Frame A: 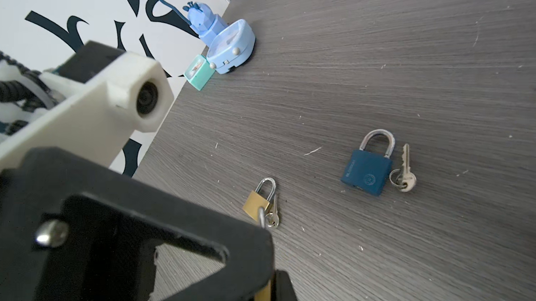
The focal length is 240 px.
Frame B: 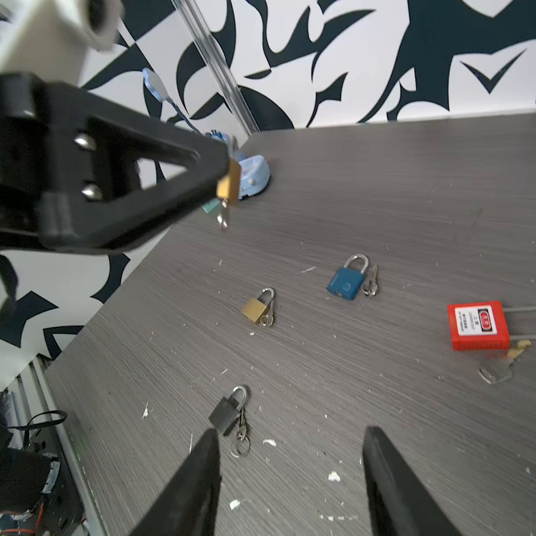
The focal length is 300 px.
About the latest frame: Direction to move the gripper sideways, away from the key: left.
